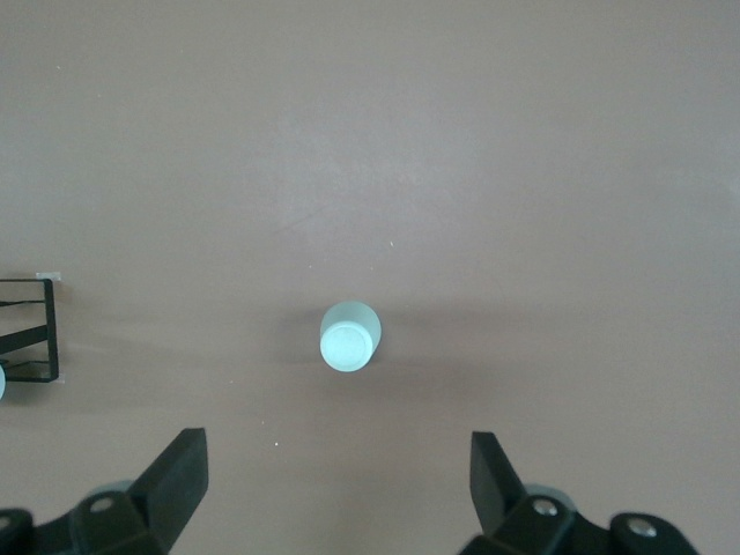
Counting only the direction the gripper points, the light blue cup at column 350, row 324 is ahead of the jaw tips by 315mm.
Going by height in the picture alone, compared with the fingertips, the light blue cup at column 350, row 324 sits higher.
